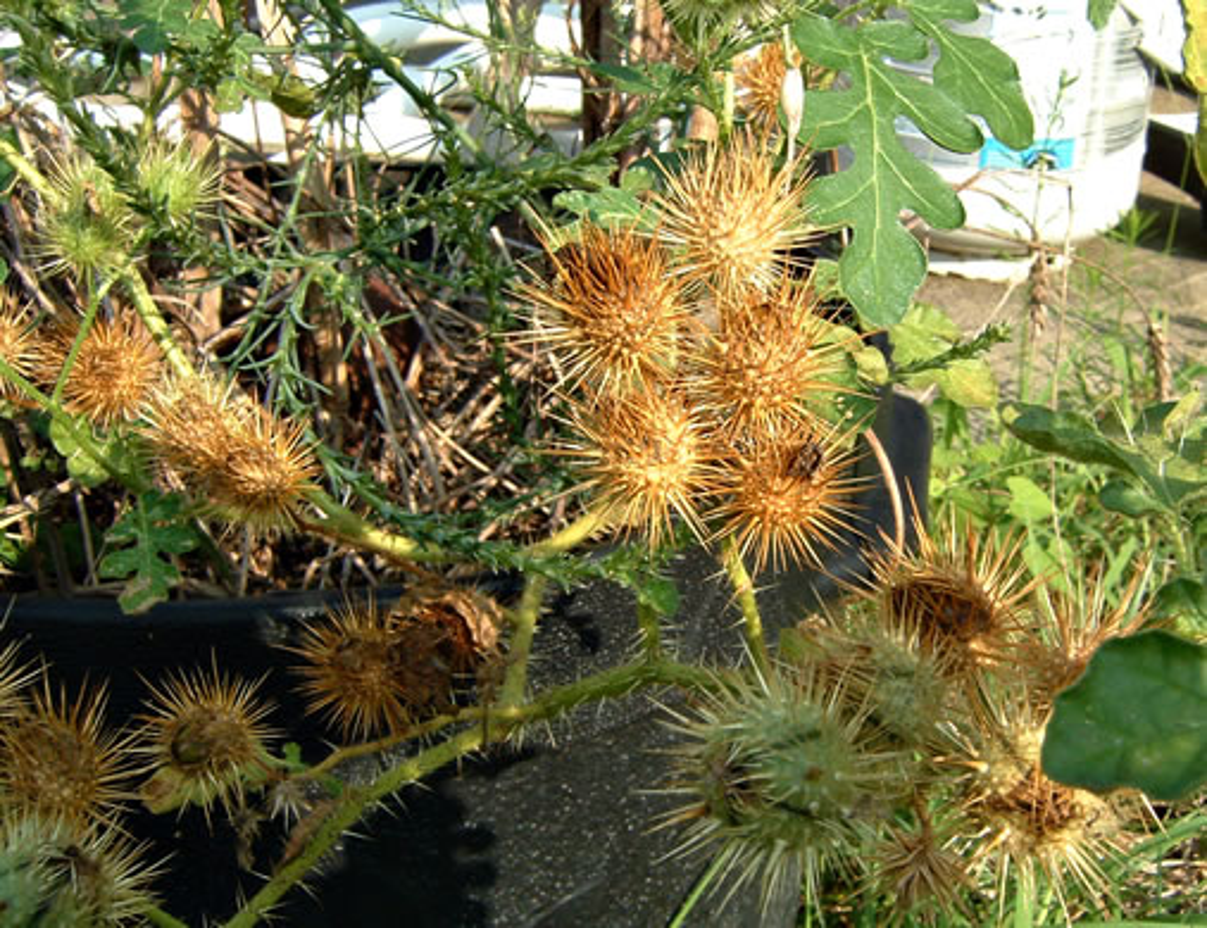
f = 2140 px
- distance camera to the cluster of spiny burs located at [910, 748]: 30.7 centimetres
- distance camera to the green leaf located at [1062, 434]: 30.2 centimetres
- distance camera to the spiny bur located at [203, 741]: 33.1 centimetres
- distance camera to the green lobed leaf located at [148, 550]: 35.2 centimetres
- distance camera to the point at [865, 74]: 32.5 centimetres
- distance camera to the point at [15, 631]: 38.0 centimetres
